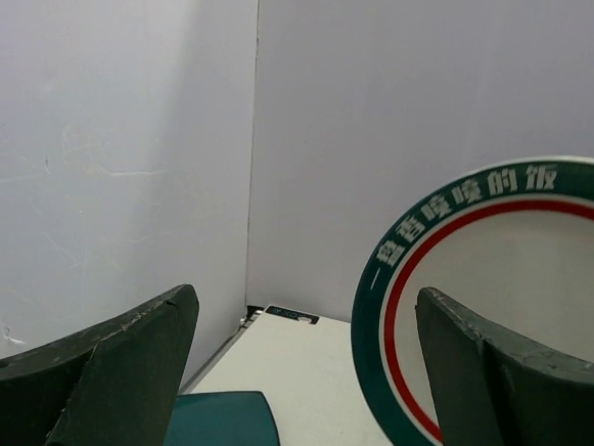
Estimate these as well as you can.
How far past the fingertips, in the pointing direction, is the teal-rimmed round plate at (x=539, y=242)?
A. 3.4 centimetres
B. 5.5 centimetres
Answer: B
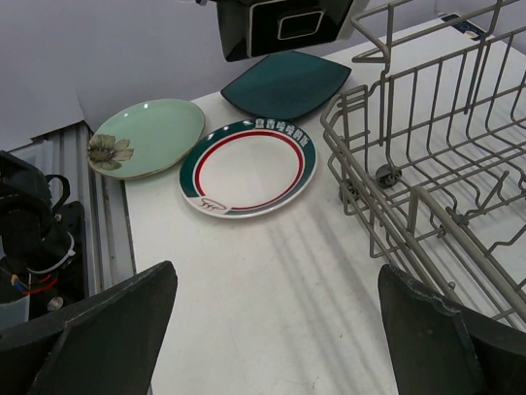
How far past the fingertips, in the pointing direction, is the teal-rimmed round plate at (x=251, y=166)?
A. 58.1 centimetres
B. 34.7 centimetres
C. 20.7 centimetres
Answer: B
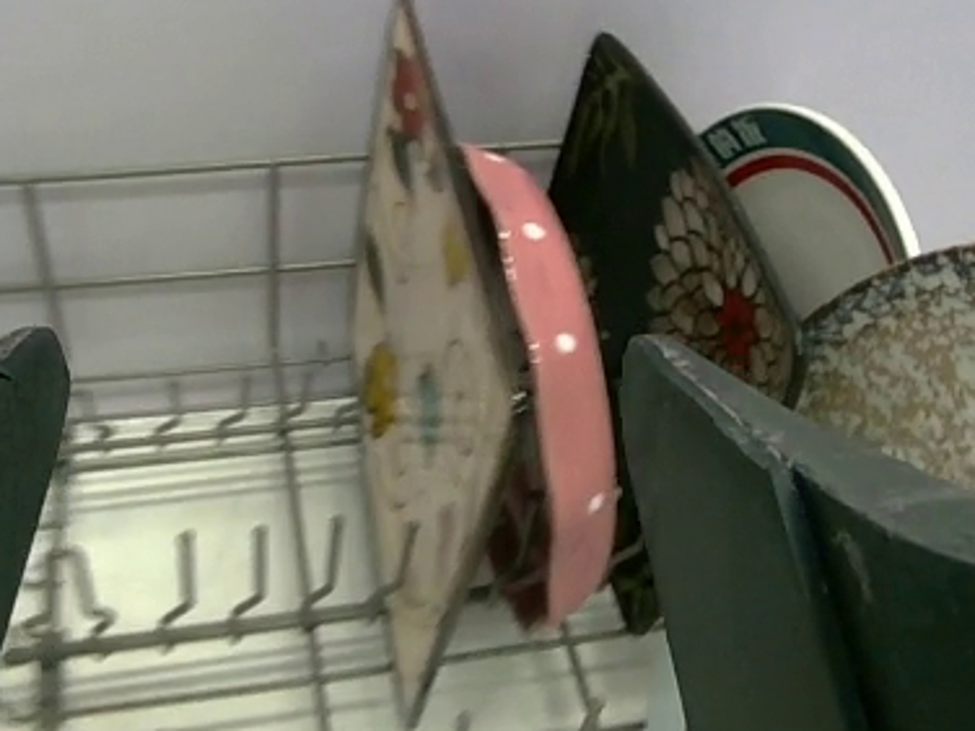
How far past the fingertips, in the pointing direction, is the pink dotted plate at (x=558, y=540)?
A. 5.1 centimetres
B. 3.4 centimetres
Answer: A
